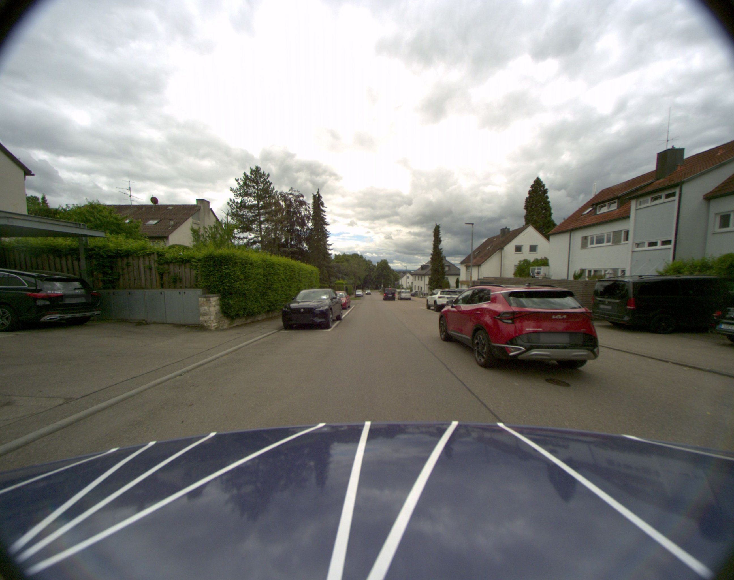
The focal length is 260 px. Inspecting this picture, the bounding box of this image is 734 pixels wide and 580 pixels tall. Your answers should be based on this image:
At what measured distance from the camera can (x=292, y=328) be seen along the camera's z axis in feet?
34.4

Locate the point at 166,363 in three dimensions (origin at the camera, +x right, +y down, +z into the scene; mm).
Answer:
(-4650, 1617, 5929)

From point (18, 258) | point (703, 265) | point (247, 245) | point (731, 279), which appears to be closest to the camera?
point (18, 258)

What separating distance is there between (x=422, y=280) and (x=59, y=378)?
6829 cm

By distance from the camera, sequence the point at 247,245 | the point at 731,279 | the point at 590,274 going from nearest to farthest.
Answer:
the point at 731,279 → the point at 590,274 → the point at 247,245

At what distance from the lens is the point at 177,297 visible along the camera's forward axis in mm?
9006

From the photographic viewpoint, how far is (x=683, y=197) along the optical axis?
1347 centimetres

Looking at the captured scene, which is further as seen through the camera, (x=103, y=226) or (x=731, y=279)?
(x=103, y=226)

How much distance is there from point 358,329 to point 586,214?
25.5 meters

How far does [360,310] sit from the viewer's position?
68.2 feet

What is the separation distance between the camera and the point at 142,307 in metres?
9.05

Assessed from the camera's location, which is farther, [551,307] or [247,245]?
[247,245]

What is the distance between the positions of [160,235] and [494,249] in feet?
136

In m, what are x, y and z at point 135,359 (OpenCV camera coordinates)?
(-5.48, 1.57, 6.07)

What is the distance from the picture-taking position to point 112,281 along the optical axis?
960 centimetres

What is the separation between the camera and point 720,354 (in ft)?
21.1

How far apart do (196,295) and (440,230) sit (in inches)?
1632

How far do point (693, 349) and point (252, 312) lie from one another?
14.4 meters

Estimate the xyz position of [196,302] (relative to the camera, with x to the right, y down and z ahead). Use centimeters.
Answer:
(-598, 33, 898)

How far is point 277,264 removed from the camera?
44.3 ft

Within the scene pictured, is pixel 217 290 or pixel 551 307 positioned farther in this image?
pixel 217 290

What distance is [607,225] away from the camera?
19.7m

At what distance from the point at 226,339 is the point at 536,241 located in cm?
3836
